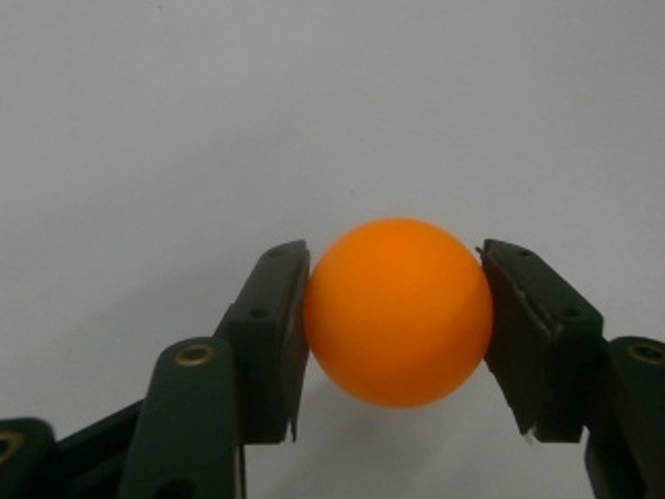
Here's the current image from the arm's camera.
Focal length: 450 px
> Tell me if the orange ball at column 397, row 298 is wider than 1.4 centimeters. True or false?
true
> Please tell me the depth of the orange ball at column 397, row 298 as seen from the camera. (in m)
0.073
